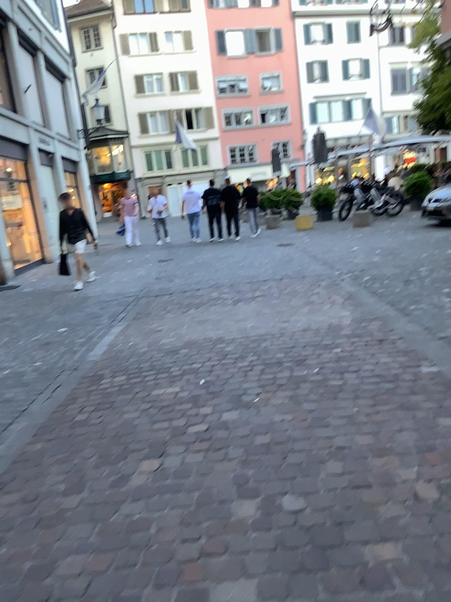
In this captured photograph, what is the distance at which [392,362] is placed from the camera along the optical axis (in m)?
3.47

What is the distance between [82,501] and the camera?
220 cm

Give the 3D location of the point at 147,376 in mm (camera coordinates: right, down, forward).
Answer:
(-578, 618, 3760)

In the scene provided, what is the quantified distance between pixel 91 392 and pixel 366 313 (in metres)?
2.72

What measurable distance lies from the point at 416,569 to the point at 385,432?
921mm

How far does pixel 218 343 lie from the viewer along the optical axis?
4.34 meters

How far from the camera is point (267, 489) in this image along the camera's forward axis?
2092 mm

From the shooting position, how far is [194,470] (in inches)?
91.2

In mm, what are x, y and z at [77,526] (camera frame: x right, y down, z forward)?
(-597, 942, 2021)

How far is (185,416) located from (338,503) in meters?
1.21

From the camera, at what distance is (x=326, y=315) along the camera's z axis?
4.88 metres

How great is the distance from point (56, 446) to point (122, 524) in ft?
3.21

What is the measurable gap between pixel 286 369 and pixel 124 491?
1610 mm

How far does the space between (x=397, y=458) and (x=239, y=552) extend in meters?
0.87

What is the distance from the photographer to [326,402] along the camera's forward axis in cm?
290

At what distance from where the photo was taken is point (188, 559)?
1.74 meters

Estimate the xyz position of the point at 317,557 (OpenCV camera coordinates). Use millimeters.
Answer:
(311, 881, 1670)

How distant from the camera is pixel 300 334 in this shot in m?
4.34
